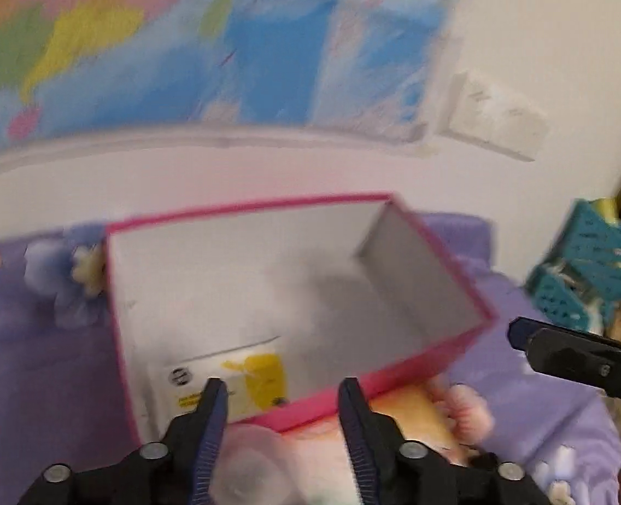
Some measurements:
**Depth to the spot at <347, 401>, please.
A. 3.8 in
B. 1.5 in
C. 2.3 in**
A

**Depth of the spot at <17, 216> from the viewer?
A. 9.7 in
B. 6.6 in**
A

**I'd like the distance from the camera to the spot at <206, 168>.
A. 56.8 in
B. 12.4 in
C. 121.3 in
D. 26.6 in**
B

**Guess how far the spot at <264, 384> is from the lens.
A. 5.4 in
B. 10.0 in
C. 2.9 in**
B

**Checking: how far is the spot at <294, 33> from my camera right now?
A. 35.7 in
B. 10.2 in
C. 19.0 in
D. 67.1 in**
B

